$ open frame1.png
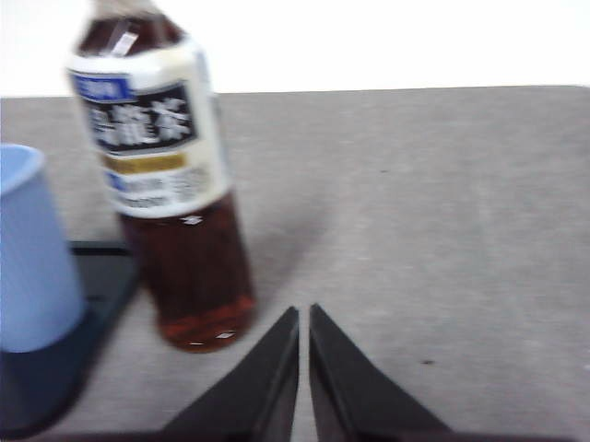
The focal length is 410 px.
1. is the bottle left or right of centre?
left
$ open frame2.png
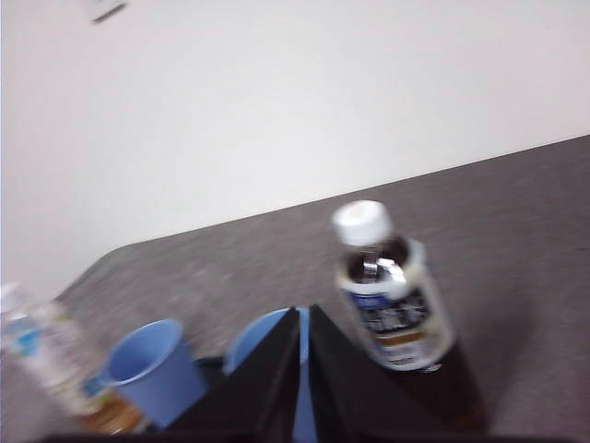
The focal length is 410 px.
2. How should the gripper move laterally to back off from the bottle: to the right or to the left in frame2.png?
left
